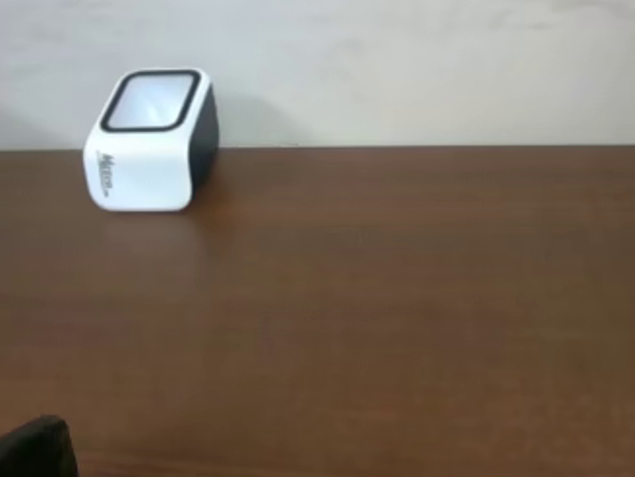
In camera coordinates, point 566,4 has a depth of 53.4 cm.
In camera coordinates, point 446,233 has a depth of 47.5 cm.
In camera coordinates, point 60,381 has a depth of 37.8 cm.
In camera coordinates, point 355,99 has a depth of 61.4 cm.
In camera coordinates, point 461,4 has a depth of 55.1 cm.
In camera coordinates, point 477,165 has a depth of 57.1 cm.
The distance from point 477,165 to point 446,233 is 12.6 cm.
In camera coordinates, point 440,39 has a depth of 56.9 cm.
